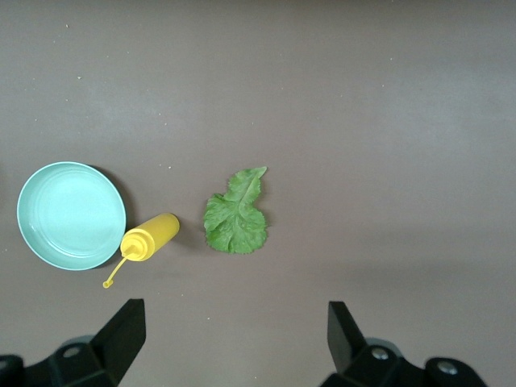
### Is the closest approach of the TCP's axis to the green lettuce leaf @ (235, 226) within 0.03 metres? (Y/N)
N

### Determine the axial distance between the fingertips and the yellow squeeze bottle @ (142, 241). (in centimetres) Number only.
26.0

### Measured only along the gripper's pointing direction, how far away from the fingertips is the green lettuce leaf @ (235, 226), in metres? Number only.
0.394

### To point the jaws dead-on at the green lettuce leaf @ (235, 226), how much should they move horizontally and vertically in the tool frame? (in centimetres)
left by 2.9, then down by 4.2

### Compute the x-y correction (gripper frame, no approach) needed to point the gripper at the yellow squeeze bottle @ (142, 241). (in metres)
left by 0.147, then down by 0.034

